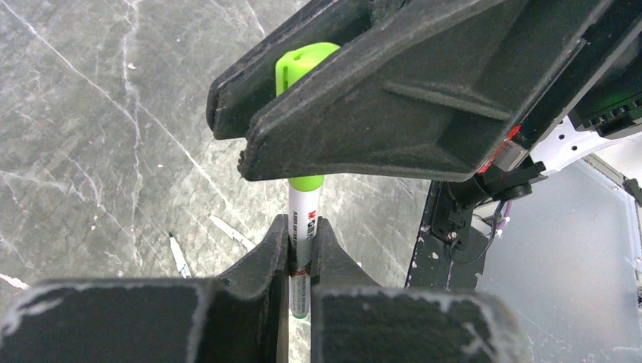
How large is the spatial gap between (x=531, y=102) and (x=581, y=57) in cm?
2.4

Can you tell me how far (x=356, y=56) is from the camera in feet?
0.214

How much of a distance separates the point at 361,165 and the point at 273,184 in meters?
0.346

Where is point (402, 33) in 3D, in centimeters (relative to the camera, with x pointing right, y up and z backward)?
(1.7, 3.0, -6.6)

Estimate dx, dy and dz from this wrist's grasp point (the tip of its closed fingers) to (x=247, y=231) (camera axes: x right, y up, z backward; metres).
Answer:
(-0.081, -0.039, -0.241)

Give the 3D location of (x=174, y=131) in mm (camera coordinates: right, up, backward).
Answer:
(-179, 64, -400)

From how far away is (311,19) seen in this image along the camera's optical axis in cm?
7.5

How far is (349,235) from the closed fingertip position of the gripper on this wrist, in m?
0.300

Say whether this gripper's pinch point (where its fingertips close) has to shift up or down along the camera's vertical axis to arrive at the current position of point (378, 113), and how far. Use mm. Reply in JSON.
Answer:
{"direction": "up", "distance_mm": 34}

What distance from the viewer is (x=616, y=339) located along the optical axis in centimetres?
56.9

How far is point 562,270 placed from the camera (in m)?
0.581

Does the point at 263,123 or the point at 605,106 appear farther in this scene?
the point at 605,106

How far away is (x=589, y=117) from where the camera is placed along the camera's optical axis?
193mm

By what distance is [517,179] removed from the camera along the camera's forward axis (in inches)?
15.93

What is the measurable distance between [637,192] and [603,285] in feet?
1.093

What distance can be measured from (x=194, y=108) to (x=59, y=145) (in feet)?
0.491

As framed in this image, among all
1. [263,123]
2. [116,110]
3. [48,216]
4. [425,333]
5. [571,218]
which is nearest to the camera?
[425,333]

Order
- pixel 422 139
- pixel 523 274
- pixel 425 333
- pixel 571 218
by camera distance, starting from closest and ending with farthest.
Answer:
pixel 425 333, pixel 422 139, pixel 523 274, pixel 571 218

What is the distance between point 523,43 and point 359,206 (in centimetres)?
38.2

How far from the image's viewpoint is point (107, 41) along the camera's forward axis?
0.410 metres

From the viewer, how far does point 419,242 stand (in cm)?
48.0

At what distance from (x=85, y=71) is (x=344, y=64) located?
442mm

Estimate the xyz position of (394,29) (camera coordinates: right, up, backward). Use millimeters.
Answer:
(15, 32, -67)

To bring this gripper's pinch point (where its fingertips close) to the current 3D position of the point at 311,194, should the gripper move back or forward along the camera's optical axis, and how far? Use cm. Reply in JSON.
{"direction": "back", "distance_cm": 4.9}

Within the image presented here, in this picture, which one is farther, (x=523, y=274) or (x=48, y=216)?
(x=523, y=274)

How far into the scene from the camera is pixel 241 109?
3.09 inches

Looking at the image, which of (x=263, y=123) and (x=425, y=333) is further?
(x=263, y=123)
